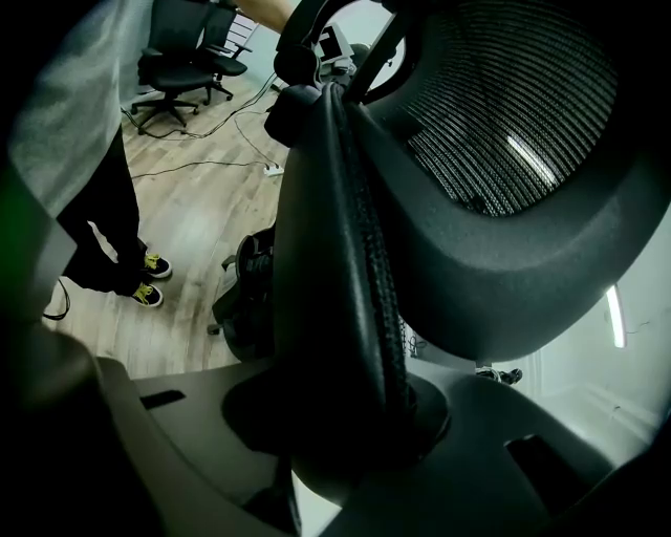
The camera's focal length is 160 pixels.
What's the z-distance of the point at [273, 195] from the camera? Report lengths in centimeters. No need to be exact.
Around 130 centimeters.

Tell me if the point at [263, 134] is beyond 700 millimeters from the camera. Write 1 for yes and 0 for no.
1

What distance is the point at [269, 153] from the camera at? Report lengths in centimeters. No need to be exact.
Approximately 141 centimeters.

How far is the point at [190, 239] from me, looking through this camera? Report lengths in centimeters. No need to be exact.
That's 76 centimeters.

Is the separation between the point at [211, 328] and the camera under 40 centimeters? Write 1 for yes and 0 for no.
0

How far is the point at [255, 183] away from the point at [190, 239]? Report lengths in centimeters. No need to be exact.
Just about 74 centimeters.

